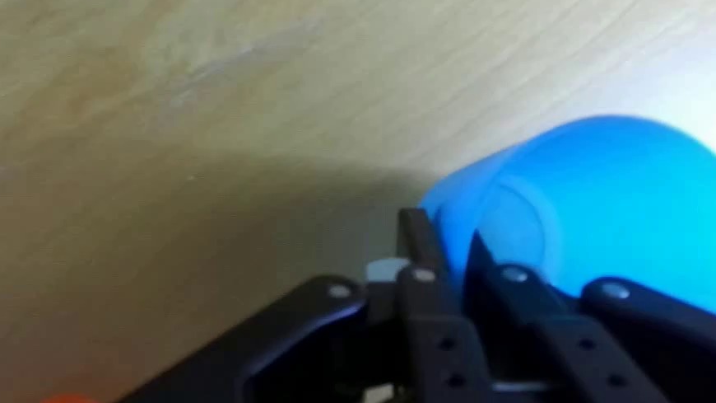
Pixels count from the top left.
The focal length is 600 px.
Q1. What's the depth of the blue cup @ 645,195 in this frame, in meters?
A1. Depth: 0.187 m.

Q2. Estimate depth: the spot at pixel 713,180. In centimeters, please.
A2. Close to 17.4 cm.

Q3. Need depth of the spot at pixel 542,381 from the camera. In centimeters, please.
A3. Looks like 10.0 cm.

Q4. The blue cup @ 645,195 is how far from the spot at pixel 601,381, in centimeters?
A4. ~11.2 cm

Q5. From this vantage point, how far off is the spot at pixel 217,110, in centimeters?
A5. 21.5 cm, roughly.

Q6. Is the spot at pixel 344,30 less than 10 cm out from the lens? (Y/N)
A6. N

